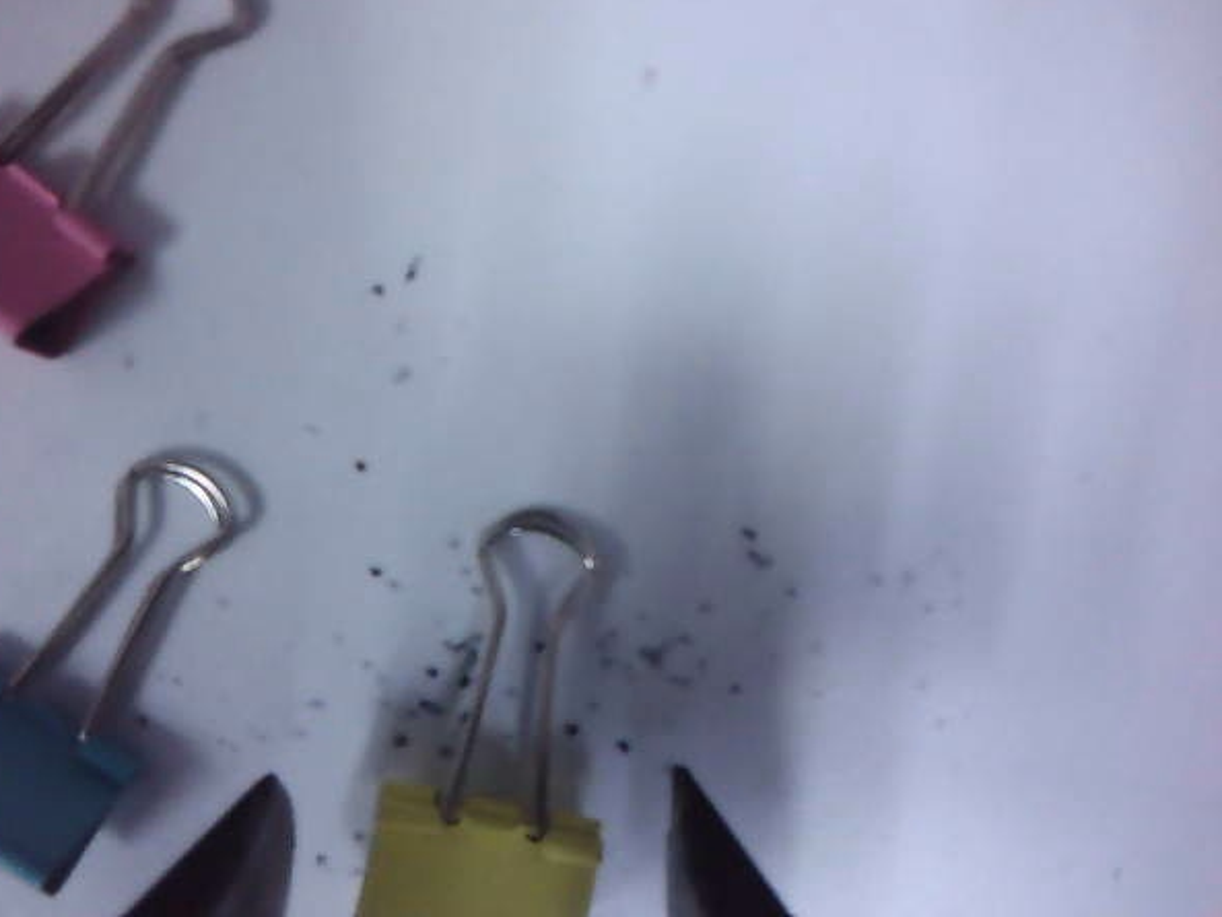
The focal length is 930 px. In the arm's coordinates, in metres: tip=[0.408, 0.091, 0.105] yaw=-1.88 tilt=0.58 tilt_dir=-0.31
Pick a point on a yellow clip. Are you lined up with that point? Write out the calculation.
Yellow clip: at (485, 843)
Spot straight below the gripper: (503, 730)
Gap right in the image ≈ -0.001 m
Gap up in the image ≈ -0.010 m
Image right, in the arm's axes = (cos(yaw), sin(yaw)) = (cos(-1.88), sin(-1.88)) = (-0.304, -0.953)
Image up, in the arm's axes = (-sin(yaw), cos(yaw)) = (0.953, -0.304)
Move = gap right · image right + gap up · image up = -0.001 · (-0.304, -0.953) + (-0.010) · (0.953, -0.304) = (-0.009, 0.004) m
Goal = tip + move = (0.408, 0.091) + (-0.009, 0.004) = (0.399, 0.095) m
Length of the move = √((-0.009)² + 0.004²) = 0.010 m
Lined up (within 0.02 m)? 0.010 < 0.02, so yes
